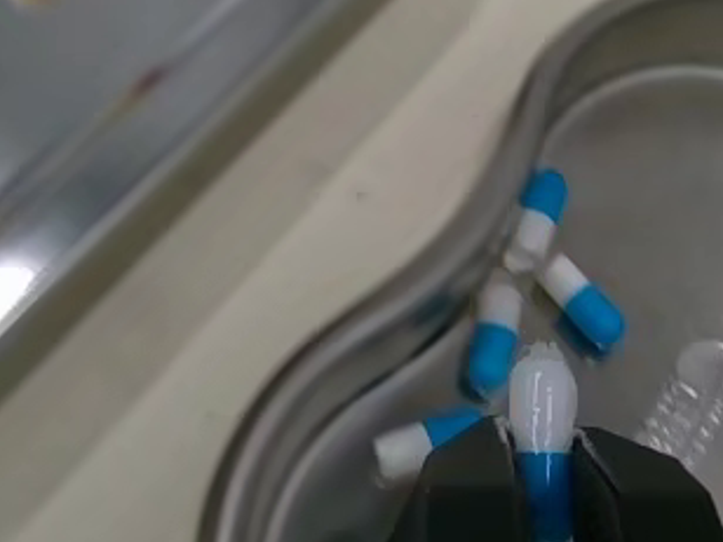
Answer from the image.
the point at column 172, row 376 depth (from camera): 16.1 cm
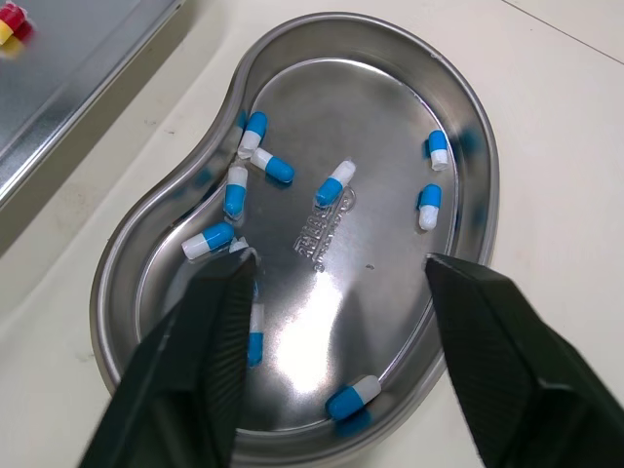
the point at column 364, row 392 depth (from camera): 13.2 cm
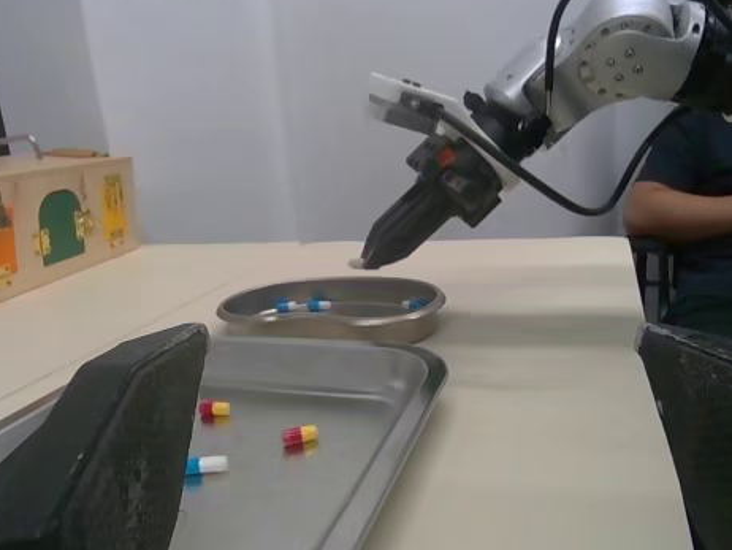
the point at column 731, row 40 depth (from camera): 36.0 cm
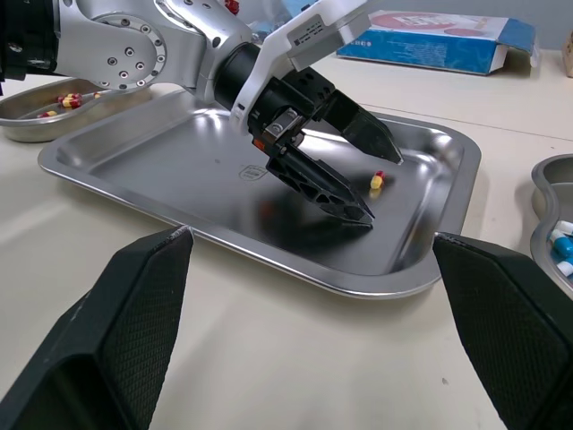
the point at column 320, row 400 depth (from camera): 14.1 cm
